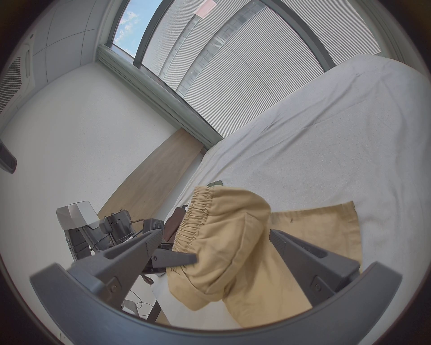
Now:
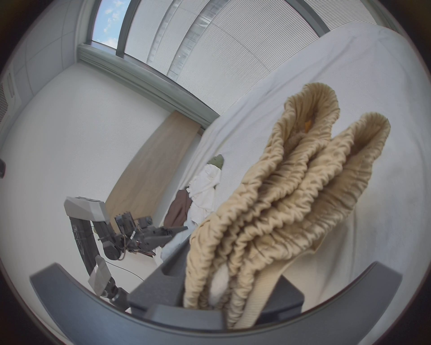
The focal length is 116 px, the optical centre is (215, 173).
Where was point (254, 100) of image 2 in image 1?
[256, 131]
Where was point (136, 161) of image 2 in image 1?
[138, 172]
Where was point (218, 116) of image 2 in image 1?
[222, 139]
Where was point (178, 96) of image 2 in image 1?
[186, 115]
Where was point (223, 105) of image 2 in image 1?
[227, 128]
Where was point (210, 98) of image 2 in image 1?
[216, 121]
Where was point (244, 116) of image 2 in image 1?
[246, 146]
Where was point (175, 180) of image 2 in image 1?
[173, 195]
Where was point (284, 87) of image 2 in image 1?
[285, 124]
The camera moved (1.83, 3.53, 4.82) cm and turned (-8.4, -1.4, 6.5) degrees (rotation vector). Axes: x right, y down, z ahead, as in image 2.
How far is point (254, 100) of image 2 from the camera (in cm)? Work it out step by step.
In image 1: (256, 131)
Lens distortion: too large to triangulate
Depth by eye ~ 61.5 cm
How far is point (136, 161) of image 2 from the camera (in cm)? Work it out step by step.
In image 1: (138, 172)
Lens distortion: too large to triangulate
Depth by eye ~ 91.2 cm
